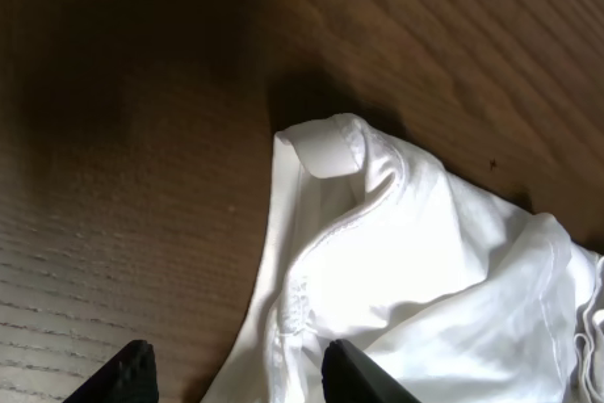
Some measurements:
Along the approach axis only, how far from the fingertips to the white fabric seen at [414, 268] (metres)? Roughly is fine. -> Close to 0.08 metres.
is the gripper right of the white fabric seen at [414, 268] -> no
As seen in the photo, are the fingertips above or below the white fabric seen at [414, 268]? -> In the photo, the fingertips are below the white fabric seen at [414, 268].
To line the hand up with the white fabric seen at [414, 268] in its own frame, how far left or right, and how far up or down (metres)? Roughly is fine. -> The gripper should go 0.07 metres right and 0.03 metres down.
